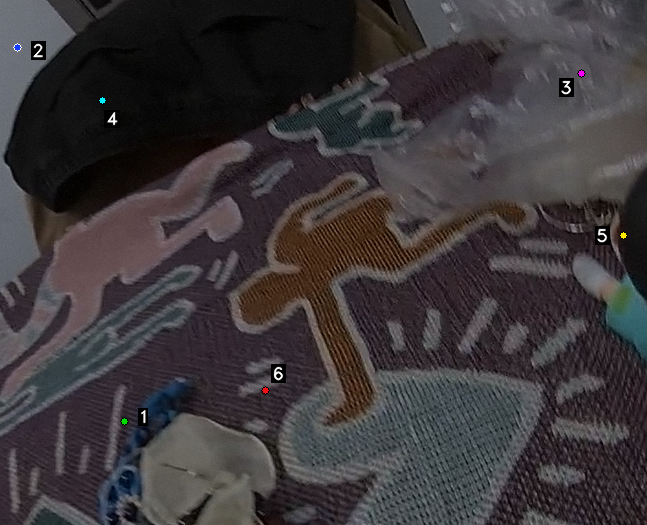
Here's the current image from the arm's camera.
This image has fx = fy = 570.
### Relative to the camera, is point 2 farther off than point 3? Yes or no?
yes

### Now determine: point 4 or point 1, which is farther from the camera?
point 4

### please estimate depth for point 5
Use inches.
6.5

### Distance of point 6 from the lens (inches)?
10.7

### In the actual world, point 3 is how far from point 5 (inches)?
3.4

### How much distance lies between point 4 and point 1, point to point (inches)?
17.6

